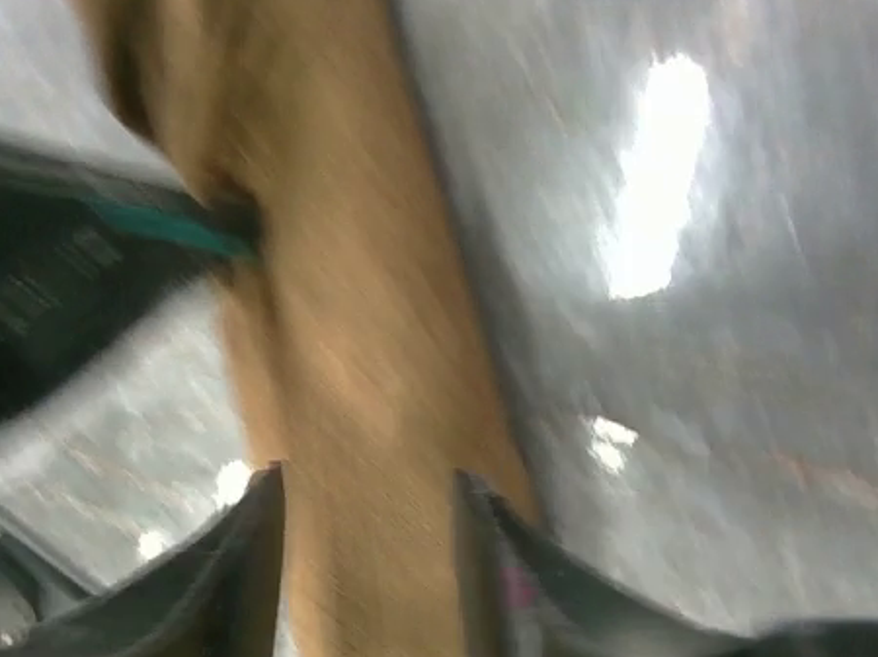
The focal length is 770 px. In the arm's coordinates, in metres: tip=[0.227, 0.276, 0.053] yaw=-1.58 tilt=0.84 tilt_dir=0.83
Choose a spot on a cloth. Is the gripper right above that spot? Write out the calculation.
Cloth: at (240, 30)
Spot straight below the gripper: (464, 435)
Offset right in the image ≈ -0.060 m
Offset up in the image ≈ 0.087 m
Image right, in the arm's axes = (cos(yaw), sin(yaw)) = (cos(-1.58), sin(-1.58)) = (-0.009, -1.000)
Image up, in the arm's axes = (-sin(yaw), cos(yaw)) = (1.000, -0.009)
Move = offset right · image right + offset up · image up = -0.060 · (-0.009, -1.000) + 0.087 · (1.000, -0.009) = (0.088, 0.059) m
Target = tip + move = (0.227, 0.276) + (0.088, 0.059) = (0.315, 0.335) m
Distance to move = √(0.088² + 0.059²) = 0.106 m
Lined up (within 0.02 m)? 0.106 ≥ 0.02, so no
